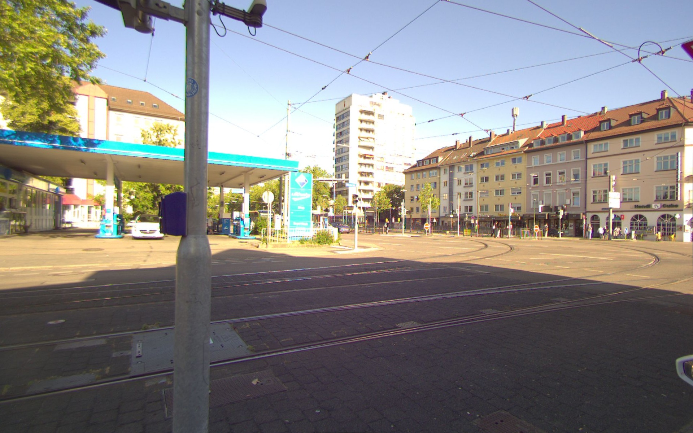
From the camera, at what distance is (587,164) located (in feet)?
179

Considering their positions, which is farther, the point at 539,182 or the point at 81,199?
the point at 539,182

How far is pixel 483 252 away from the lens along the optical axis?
1550 centimetres

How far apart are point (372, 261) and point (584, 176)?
56535 millimetres

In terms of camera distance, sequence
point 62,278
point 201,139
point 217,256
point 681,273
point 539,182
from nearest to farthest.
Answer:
1. point 201,139
2. point 62,278
3. point 681,273
4. point 217,256
5. point 539,182

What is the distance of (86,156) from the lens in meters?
21.1

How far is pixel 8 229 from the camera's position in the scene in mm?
19705

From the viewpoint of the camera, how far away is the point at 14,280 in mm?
7514

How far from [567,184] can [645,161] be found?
10283 mm

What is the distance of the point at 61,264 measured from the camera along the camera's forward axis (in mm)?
11411

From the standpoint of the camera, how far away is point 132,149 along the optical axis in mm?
19372

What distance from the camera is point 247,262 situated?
11274 millimetres

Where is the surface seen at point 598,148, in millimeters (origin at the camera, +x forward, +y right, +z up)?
(53215, 37332, 10130)

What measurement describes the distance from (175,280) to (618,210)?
60.5 m

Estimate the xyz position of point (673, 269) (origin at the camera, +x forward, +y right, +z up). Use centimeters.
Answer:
(1081, 987, -146)

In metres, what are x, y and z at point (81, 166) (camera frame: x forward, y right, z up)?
(25.73, -19.40, 3.64)

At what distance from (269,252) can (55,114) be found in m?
44.8

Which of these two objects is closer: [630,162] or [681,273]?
[681,273]

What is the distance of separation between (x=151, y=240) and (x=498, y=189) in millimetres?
66909

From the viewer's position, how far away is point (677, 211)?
45297mm

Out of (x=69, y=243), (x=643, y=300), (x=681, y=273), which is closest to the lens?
(x=643, y=300)

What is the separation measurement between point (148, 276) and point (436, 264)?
7863mm

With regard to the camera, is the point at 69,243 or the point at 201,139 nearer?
the point at 201,139
